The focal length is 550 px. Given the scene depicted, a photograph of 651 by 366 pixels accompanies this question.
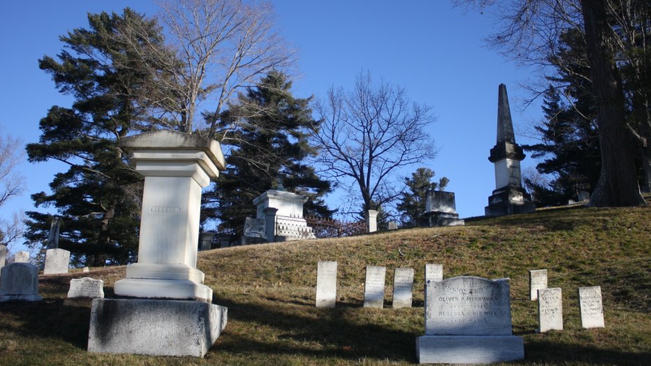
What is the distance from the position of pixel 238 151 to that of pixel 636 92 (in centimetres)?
2402

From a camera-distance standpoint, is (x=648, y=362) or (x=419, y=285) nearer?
(x=648, y=362)

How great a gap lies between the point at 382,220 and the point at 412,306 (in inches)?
1123

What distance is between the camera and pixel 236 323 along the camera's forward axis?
283 inches

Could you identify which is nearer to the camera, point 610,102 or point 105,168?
point 610,102

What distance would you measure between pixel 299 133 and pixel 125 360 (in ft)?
95.8

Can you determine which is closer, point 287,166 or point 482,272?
point 482,272

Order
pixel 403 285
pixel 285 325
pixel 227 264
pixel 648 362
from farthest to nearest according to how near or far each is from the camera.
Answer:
pixel 227 264
pixel 403 285
pixel 285 325
pixel 648 362

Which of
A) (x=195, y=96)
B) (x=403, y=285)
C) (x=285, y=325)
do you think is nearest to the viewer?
(x=285, y=325)

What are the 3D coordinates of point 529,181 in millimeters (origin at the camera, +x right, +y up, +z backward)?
(13351, 112, -36175)

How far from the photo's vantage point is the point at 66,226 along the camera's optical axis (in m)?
25.1

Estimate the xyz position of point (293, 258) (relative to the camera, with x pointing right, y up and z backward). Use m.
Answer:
(-0.81, -1.92, -14.02)

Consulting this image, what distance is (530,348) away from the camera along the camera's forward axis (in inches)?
257

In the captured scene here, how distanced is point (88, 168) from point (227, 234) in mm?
9252

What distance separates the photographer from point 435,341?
612 cm

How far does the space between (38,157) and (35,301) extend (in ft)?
64.4

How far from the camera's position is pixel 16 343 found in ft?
19.3

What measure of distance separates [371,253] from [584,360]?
843cm

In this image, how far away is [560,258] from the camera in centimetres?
1272

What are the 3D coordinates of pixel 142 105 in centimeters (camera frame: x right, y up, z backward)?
(-857, 362, -2595)

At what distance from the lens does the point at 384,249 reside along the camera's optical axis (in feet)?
47.4

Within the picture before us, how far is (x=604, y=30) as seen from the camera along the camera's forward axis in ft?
56.7

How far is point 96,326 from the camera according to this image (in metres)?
5.90
